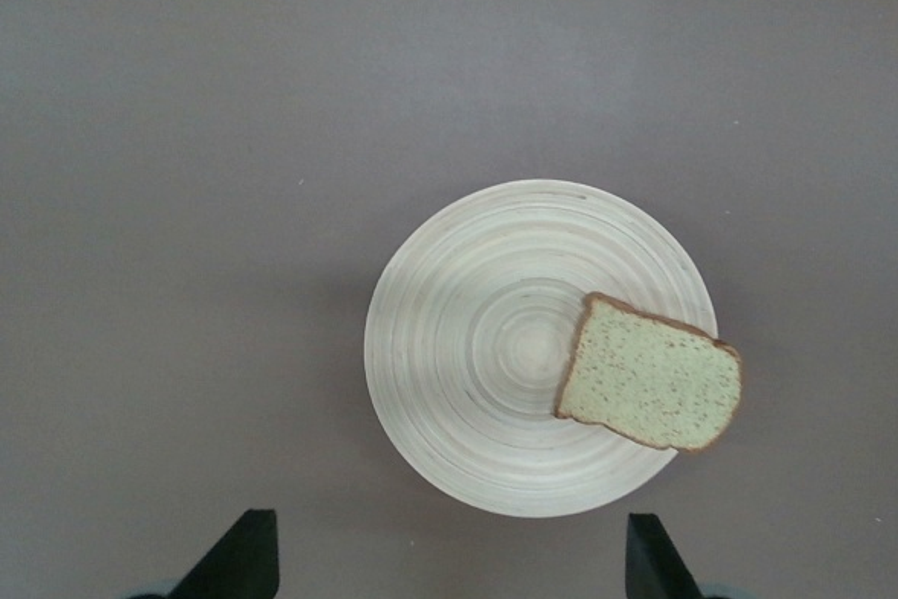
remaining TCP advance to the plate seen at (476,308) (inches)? About 14.1 inches.
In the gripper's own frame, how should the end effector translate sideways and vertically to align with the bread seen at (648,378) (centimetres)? 14.1 centimetres to the right and 3.2 centimetres down.
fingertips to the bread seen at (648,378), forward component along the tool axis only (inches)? About 13.0 inches.
